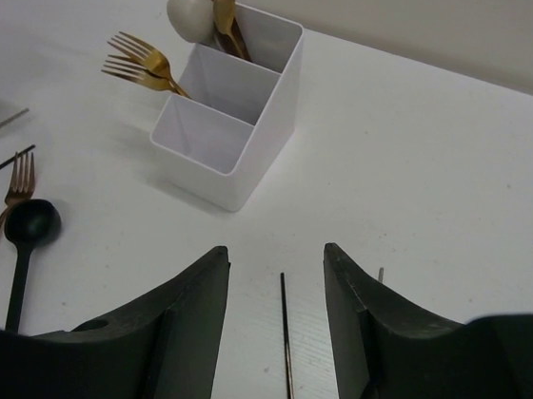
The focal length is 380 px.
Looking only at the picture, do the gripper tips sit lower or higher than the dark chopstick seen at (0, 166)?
In the picture, the gripper tips appear lower than the dark chopstick seen at (0, 166).
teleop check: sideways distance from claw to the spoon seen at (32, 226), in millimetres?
Just about 242 millimetres to the left.
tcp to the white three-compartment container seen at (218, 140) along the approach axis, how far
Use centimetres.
21.5 centimetres.
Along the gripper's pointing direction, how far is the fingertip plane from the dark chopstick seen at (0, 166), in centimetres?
Roughly 22.1 centimetres.
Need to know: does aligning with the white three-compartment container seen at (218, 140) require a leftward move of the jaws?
yes
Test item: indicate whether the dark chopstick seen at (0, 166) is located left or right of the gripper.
Easy: left.
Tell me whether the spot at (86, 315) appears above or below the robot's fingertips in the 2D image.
In the 2D image, the spot at (86, 315) is below the robot's fingertips.
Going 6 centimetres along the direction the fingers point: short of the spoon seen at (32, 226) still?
yes
